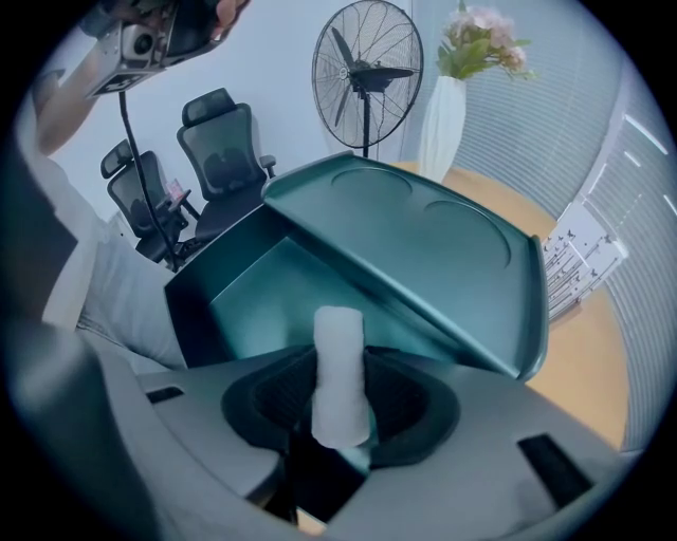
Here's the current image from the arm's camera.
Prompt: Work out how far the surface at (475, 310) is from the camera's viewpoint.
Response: 7.3 cm

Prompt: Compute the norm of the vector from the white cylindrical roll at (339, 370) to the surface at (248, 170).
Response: 142.2 cm

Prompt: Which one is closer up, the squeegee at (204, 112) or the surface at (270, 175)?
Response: I can't spot any squeegee.

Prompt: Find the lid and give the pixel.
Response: (423, 249)

